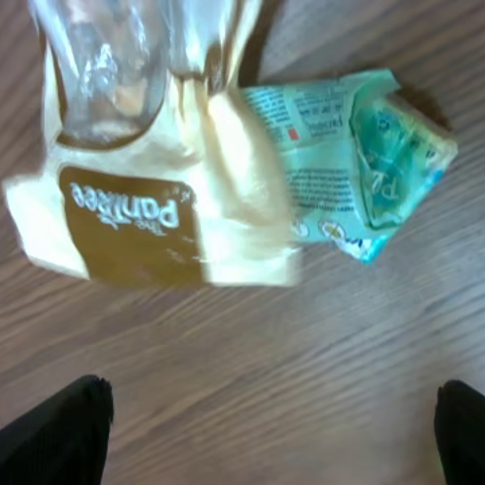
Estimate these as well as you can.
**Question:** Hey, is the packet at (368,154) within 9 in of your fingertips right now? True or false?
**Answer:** True

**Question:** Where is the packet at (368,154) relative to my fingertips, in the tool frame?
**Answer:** 1.5 in to the right, 1.0 in up, 4.9 in forward

